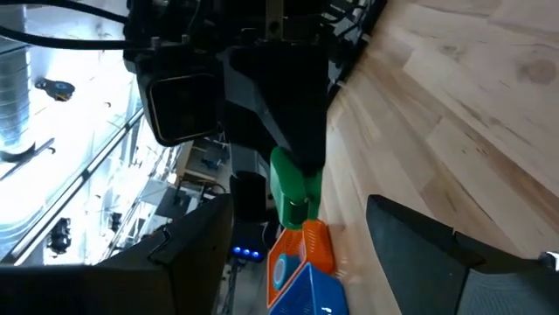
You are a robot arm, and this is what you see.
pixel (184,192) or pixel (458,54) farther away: pixel (184,192)
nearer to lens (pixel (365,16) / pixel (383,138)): pixel (383,138)
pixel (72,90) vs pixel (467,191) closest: pixel (467,191)
